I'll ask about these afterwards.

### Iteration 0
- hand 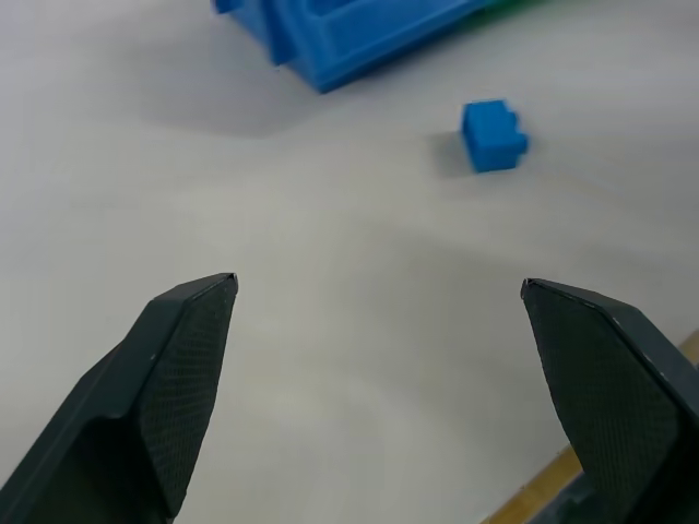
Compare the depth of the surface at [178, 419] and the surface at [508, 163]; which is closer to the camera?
I'd say the surface at [178, 419].
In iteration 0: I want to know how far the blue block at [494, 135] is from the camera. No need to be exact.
Roughly 19cm from the viewpoint.
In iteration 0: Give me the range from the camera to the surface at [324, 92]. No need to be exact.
About 24cm from the camera.

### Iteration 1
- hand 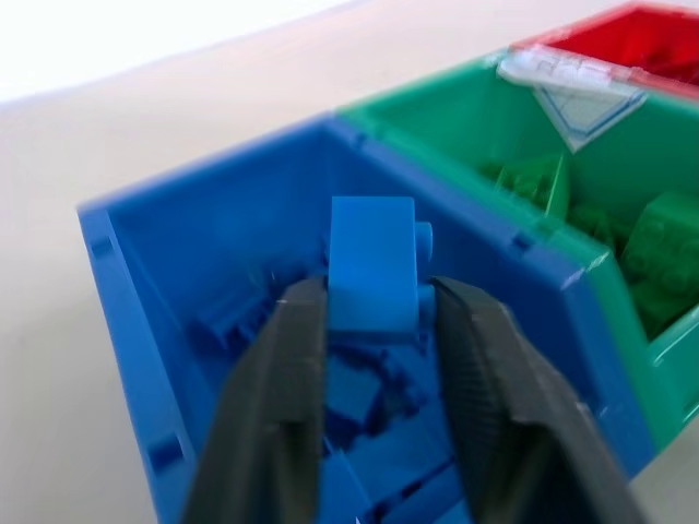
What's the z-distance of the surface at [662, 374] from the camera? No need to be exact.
About 12cm.
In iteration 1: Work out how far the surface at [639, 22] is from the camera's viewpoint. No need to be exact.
It's roughly 30cm from the lens.
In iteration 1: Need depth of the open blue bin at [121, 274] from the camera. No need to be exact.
Approximately 14cm.
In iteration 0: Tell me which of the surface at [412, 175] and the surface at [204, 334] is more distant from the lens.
The surface at [412, 175] is further away.
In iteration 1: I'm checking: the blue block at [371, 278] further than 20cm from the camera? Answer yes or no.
No.
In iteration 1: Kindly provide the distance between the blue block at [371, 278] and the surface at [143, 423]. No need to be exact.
~7cm
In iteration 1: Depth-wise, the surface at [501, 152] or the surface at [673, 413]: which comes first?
The surface at [673, 413], I think.
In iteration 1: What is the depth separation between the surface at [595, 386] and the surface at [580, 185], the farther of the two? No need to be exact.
13cm farther.
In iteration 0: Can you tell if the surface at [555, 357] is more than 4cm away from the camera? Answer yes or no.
Yes.
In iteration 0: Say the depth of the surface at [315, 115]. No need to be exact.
23cm.
